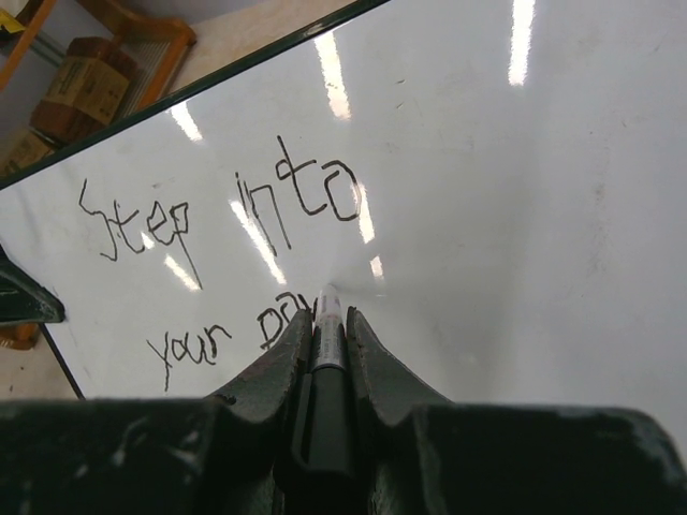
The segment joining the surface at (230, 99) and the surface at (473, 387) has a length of 20 centimeters.
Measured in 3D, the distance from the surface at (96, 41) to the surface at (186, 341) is 53 centimeters.
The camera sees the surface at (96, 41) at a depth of 58 centimeters.
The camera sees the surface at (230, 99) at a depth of 21 centimeters.
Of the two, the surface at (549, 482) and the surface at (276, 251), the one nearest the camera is the surface at (549, 482).
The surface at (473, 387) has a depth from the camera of 22 centimeters.
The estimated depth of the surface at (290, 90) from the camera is 20 centimeters.
